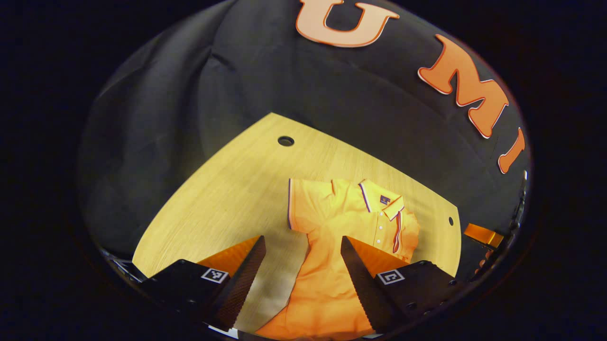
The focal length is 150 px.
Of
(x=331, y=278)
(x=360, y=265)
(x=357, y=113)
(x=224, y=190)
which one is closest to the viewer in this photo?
(x=360, y=265)

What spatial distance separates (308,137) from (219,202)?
40.8 centimetres

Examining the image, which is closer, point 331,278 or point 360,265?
point 360,265

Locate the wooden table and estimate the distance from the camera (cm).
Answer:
[227,189], 32.4 cm

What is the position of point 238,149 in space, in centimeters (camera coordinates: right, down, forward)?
(-19.8, -8.4, 42.9)

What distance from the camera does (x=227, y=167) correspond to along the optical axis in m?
0.369

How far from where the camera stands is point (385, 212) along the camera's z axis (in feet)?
1.263

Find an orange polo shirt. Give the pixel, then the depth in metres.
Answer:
(332,265), 0.252 metres

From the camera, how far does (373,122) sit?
443 mm

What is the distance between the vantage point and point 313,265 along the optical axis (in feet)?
0.807

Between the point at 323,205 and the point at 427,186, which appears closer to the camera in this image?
the point at 323,205

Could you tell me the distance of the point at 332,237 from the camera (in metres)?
0.303

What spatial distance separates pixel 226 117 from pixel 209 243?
0.523m

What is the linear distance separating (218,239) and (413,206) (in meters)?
0.603

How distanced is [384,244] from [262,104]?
67.5 centimetres

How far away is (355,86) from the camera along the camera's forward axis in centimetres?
37.4

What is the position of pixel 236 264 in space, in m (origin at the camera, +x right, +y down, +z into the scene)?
(-0.049, 0.076, 0.084)

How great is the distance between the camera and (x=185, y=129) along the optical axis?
17.61 inches

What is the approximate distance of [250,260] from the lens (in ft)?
0.315
